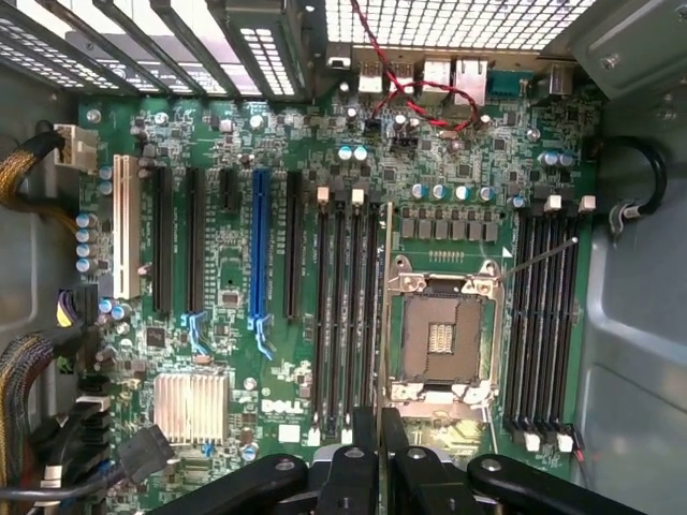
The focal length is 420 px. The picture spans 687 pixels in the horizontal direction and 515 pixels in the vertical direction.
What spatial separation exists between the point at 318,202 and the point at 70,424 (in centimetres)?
19.8

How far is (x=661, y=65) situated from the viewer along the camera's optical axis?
0.562ft

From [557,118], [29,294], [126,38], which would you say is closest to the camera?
[126,38]

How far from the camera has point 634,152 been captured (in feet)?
0.748

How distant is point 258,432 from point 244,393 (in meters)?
0.028

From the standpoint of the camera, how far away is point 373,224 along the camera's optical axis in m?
0.261

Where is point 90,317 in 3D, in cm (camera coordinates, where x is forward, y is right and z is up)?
(25.7, -15.4, -3.3)

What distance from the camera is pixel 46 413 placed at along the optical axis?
0.260 metres

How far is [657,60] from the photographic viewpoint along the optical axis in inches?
6.71

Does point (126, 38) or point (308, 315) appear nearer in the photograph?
point (126, 38)

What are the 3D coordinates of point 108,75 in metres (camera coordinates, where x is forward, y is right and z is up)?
(0.225, -0.126, 0.101)

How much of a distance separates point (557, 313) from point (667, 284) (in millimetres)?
68

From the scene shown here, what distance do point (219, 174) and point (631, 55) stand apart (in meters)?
0.215

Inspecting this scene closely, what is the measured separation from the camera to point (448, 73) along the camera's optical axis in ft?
0.750

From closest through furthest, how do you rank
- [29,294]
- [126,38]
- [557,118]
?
[126,38], [29,294], [557,118]

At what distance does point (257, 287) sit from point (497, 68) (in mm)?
191

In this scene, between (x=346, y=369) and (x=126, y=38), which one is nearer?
(x=126, y=38)

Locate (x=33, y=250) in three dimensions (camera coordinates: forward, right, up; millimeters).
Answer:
(236, -174, 7)

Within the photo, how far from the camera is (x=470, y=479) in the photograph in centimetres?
9.2

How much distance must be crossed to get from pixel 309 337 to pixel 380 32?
0.581 feet

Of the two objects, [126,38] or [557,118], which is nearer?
[126,38]

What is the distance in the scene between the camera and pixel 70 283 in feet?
0.860

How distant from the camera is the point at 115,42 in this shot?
185mm
